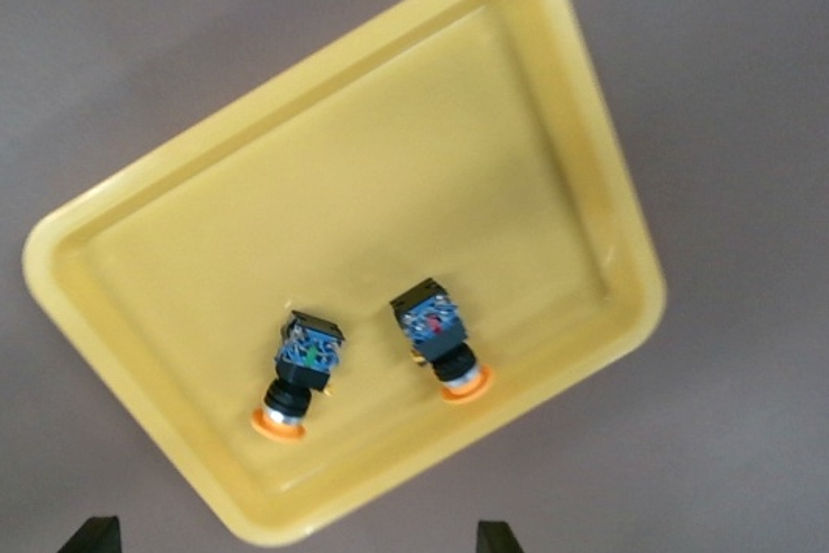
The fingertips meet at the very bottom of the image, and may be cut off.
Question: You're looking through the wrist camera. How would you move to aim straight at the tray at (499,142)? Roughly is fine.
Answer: 4 inches right and 6 inches up

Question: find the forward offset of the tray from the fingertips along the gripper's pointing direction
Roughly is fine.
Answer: 9 inches

